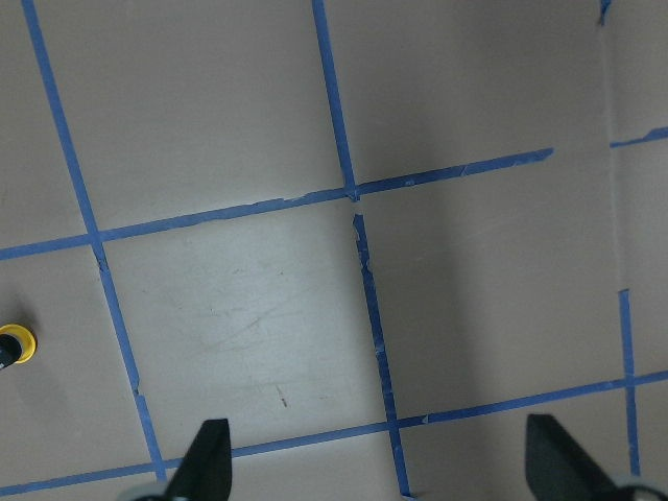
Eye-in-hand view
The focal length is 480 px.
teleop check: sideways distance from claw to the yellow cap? 30.6 cm to the left
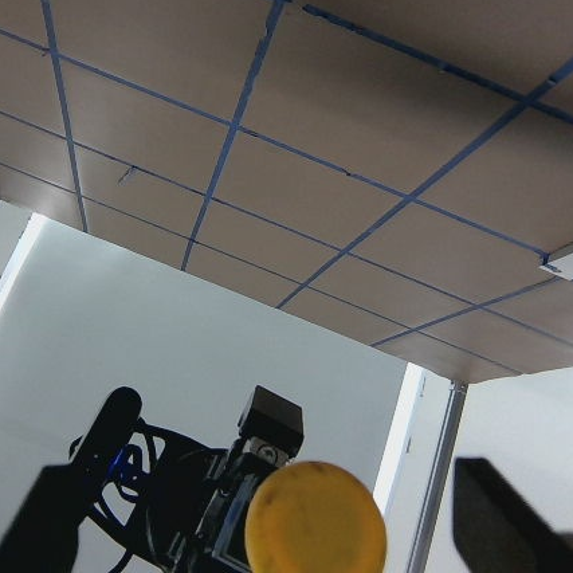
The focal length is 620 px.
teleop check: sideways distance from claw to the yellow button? 1.6 cm to the right
